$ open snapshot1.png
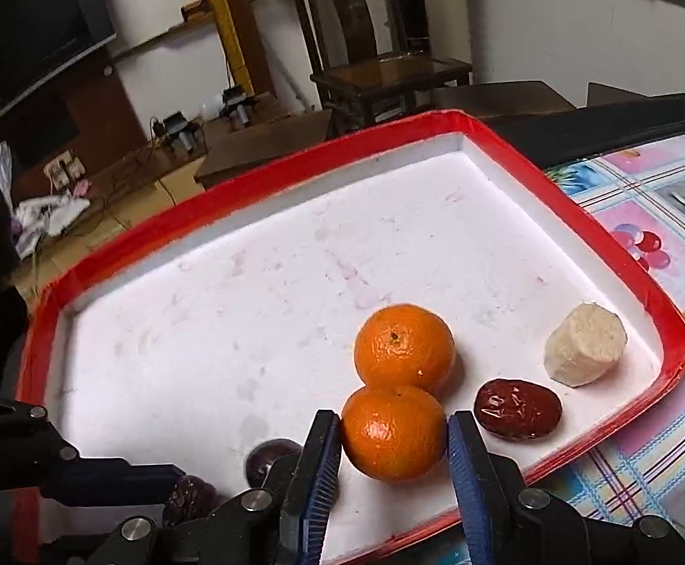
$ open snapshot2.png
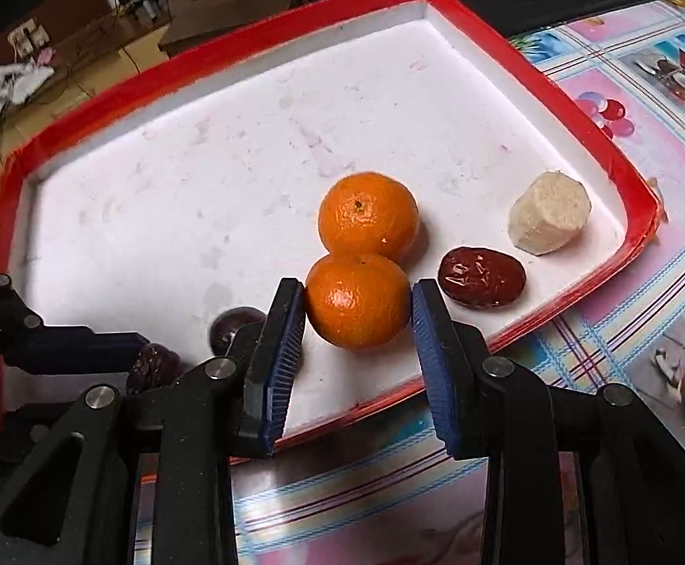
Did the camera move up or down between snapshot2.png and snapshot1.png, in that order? Up.
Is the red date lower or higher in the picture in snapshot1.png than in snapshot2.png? Lower.
